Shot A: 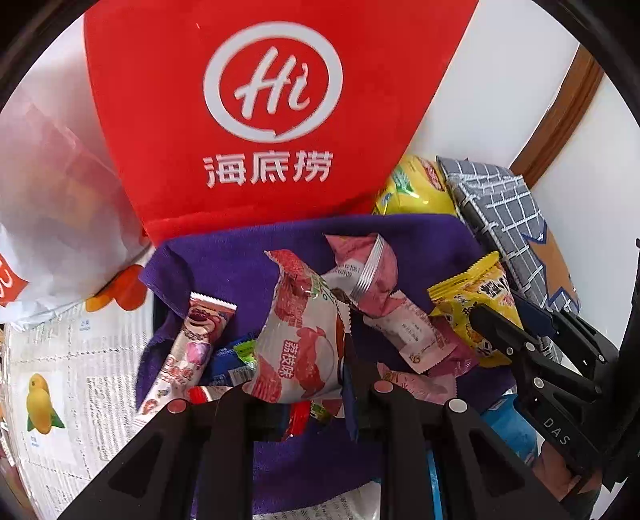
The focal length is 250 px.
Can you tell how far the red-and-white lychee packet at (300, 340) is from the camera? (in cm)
7.5

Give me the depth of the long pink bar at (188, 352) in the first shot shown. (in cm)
13.1

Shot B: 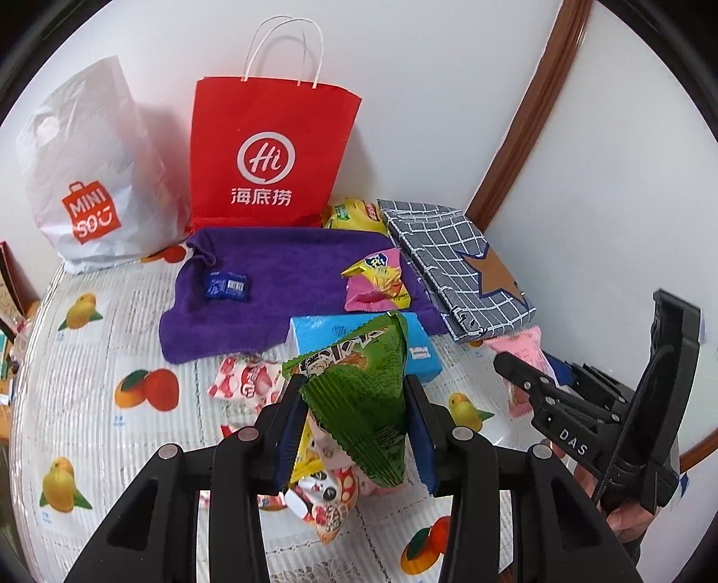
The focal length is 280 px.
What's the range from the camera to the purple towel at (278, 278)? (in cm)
39.0

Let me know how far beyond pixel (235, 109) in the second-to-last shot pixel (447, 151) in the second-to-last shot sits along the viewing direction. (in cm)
21.1

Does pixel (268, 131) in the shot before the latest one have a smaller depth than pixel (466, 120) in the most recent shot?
yes

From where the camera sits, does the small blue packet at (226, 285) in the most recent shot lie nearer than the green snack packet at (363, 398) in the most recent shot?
no

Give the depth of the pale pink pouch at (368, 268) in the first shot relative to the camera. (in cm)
17.2

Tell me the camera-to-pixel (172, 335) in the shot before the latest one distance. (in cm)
14.0

